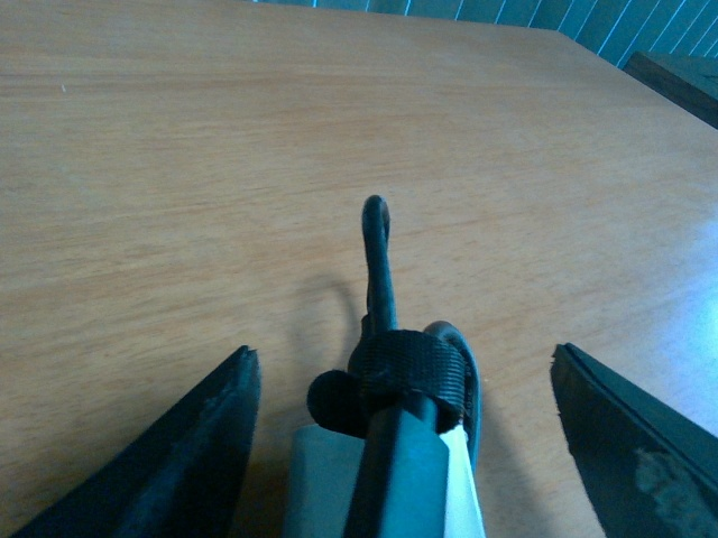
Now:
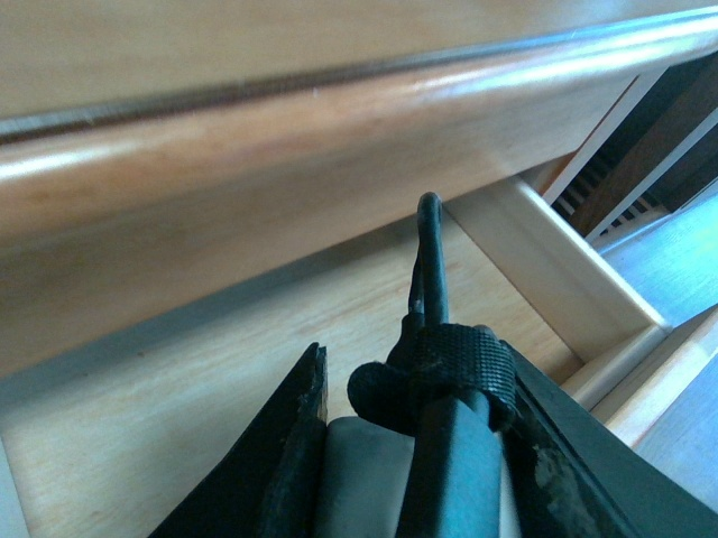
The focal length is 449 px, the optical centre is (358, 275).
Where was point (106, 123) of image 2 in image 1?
out of view
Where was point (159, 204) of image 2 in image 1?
out of view
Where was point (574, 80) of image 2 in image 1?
out of view
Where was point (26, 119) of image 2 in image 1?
out of view
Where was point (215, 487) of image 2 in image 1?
on the gripper
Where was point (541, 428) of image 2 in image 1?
on the gripper
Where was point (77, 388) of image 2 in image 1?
out of view
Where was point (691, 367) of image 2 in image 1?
out of view
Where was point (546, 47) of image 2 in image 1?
out of view
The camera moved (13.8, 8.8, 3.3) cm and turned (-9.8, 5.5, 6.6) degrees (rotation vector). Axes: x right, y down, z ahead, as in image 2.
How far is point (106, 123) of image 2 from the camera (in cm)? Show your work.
Match in image 1: out of view, so can't triangulate
Estimated depth ≈ 9.9 cm
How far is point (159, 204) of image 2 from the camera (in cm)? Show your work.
Match in image 1: out of view, so can't triangulate
Estimated depth ≈ 10.8 cm
